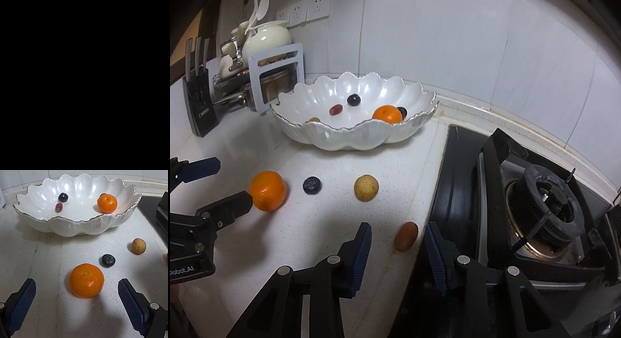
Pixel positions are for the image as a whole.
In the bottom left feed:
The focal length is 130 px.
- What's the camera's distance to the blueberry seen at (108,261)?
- 18.9 centimeters
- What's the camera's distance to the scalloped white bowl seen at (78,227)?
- 19.1 centimeters
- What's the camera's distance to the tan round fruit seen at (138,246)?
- 19.8 centimeters
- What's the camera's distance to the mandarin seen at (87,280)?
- 14.6 centimeters
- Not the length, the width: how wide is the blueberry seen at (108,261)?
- 2.1 centimeters
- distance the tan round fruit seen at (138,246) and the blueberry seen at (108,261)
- 6.0 centimeters
